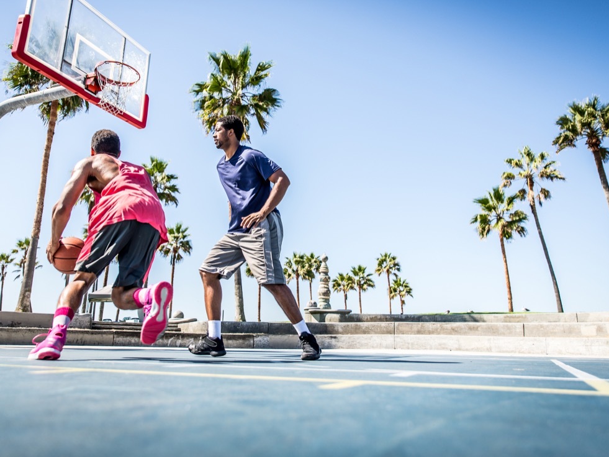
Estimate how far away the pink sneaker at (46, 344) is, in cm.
279.1
